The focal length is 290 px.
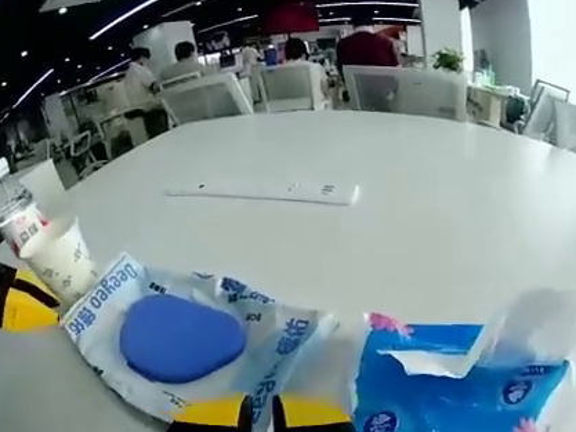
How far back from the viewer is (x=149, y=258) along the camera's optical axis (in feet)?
1.03

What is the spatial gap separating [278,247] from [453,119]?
0.92 meters

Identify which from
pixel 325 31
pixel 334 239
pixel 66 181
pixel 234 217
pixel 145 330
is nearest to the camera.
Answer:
pixel 145 330

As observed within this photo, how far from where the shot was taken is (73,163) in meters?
3.66

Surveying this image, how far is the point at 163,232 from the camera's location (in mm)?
361

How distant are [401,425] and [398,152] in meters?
0.50

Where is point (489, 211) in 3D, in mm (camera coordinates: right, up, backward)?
(273, 18, -328)

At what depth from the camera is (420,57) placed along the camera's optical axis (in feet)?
13.22

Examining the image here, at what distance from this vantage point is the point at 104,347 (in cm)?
19.0

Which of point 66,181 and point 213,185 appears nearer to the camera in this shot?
point 213,185

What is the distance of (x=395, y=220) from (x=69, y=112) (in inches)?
231.21

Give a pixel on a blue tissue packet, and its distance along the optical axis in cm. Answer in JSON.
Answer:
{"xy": [459, 398], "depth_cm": 11.4}

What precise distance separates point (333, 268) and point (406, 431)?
16.8 centimetres

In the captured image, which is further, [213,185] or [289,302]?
[213,185]

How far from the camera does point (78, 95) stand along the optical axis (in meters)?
4.08

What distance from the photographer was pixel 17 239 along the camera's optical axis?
21.6 cm

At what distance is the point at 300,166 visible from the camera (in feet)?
1.63

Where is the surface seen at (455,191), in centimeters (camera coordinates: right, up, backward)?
(24.6, 4.6, -38.2)
